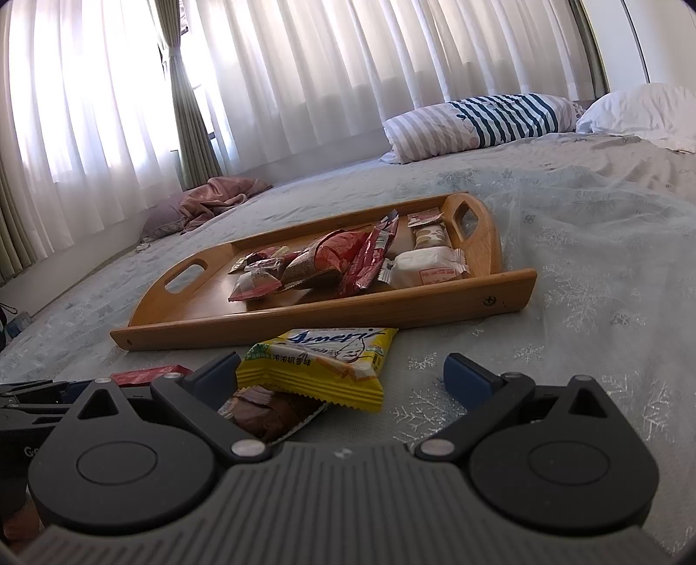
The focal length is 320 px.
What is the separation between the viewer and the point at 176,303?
0.338 meters

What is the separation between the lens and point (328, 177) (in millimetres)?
1292

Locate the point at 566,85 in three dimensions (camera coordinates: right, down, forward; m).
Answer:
(1.194, -1.027, 1.214)

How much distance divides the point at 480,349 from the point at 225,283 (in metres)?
0.296

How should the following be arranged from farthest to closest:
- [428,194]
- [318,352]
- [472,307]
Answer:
[428,194], [472,307], [318,352]

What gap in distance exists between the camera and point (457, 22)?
1.212 metres

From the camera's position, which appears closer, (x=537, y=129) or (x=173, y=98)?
(x=537, y=129)

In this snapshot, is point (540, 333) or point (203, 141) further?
point (203, 141)

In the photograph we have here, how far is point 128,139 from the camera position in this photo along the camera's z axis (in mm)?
1191

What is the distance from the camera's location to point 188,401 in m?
0.073

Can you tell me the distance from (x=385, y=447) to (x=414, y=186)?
21.15 inches

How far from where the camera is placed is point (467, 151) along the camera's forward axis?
3.427 feet

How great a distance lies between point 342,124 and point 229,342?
159.8 cm

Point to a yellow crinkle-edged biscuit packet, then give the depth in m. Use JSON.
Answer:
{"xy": [322, 370], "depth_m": 0.125}

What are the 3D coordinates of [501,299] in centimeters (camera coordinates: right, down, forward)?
(9.3, 1.4, 17.7)

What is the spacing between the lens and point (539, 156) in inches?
27.02

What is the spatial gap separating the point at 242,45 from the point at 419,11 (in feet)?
3.222

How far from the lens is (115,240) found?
116.3 cm
